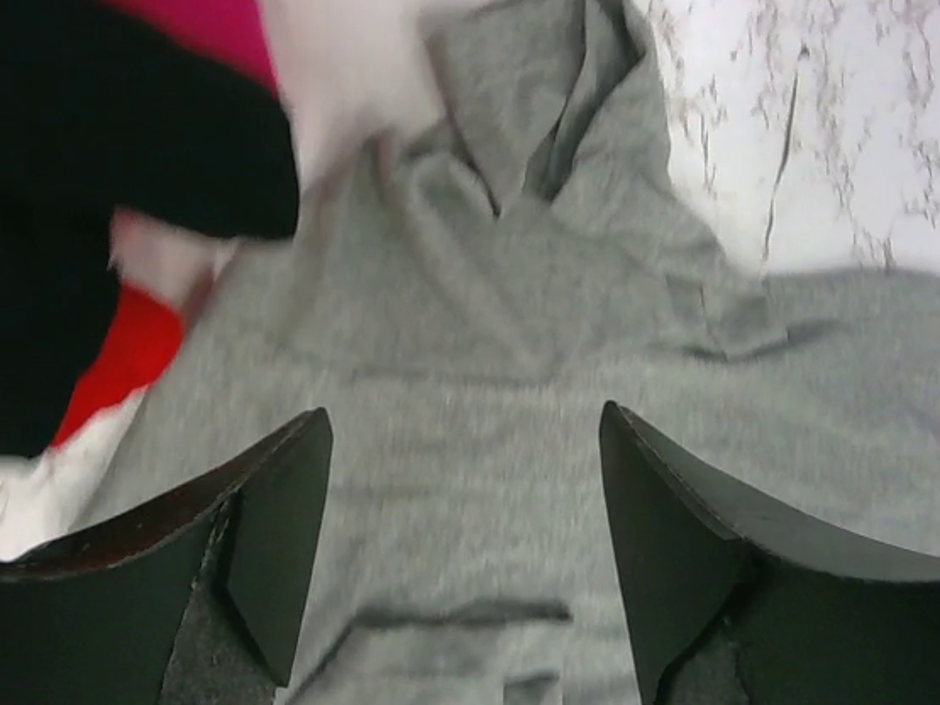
Projected onto the approach axis, the distance from the fingertips to the grey t-shirt @ column 495, row 322 comes to 11.7 cm.
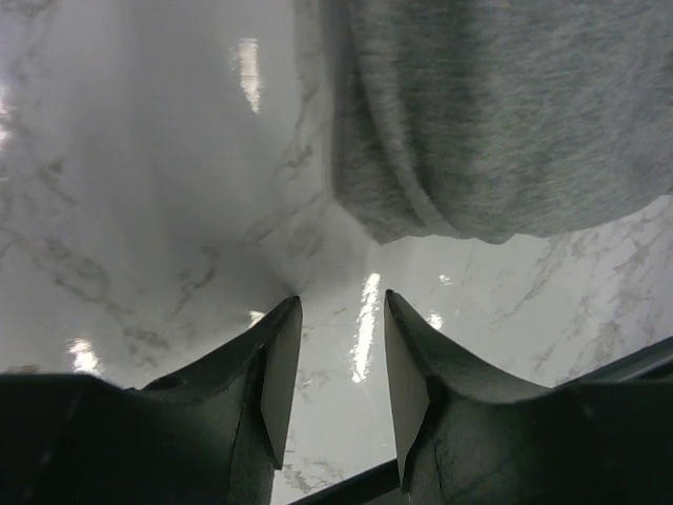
Projected onto the approach axis, the distance from the fingertips to the grey t-shirt @ column 505, row 116 comes to 1.2 cm.
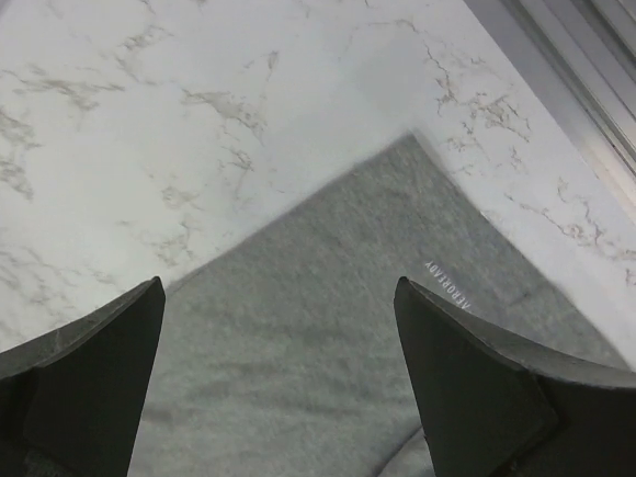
Projected onto the approach axis, the distance from the fingertips to the metal frame rail @ column 581, row 68 comes to 15.0 cm.
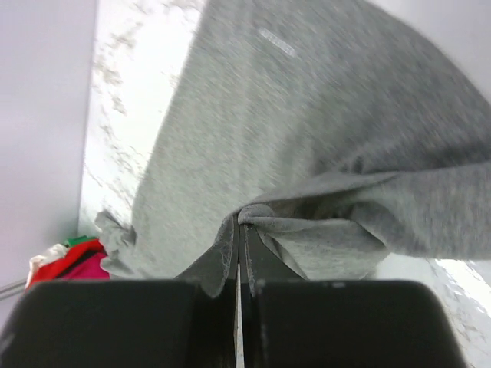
Projected onto the approach axis, the distance from the fingertips to the grey t-shirt @ column 307, row 146 comes to 9.7 cm.
